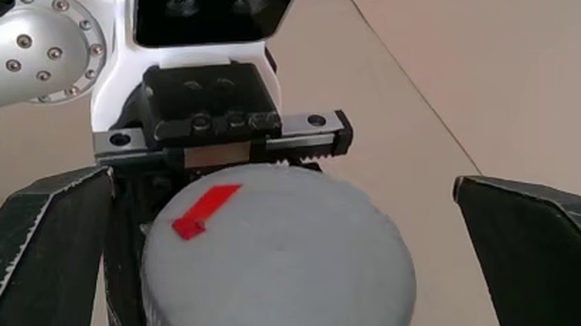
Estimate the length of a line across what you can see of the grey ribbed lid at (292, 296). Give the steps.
True size ≈ 4.5 cm
Edges: (141, 271), (412, 317)
Size in the image = √((412 - 141)² + (317 - 271)²) = 275 px
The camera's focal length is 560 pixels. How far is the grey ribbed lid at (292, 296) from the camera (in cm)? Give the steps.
Depth = focal length × true size / size in the image = 560 × 4.5 / 275 = 9.2 cm
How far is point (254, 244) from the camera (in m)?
0.097
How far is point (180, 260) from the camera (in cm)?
9.4
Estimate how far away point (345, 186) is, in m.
0.111
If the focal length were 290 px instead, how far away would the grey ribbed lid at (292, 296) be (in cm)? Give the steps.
Depth = focal length × true size / size in the image = 290 × 4.5 / 275 = 4.7 cm
